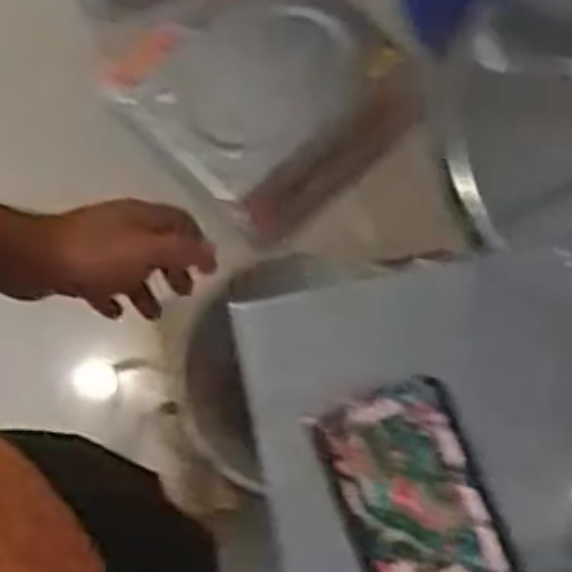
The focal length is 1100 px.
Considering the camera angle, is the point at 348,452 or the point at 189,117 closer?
the point at 348,452

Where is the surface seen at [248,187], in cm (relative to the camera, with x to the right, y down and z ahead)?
(-4.9, -13.1, 148.9)

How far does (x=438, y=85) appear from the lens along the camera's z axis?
4.938ft

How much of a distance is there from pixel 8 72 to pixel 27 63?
2.9 centimetres

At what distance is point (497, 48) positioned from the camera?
4.802ft

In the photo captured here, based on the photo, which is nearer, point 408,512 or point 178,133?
point 408,512

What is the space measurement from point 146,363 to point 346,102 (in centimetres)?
48.6

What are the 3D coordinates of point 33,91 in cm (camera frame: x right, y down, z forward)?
(-34.9, -27.0, 158.2)

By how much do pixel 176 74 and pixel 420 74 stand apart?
1.104 feet

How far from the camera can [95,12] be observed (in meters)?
1.642

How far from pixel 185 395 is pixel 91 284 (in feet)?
1.992

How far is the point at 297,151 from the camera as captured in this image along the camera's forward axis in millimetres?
1503

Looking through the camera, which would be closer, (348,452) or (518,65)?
(348,452)

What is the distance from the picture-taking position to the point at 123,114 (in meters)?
1.545

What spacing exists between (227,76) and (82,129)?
0.703 ft

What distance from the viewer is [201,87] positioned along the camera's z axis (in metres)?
1.547

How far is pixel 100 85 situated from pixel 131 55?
6.4 centimetres

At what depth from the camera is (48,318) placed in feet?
4.137

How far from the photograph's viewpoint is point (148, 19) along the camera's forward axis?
162.4cm

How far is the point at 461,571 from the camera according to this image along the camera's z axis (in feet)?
1.758

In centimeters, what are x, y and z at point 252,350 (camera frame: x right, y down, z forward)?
(-3.6, 7.0, 121.2)
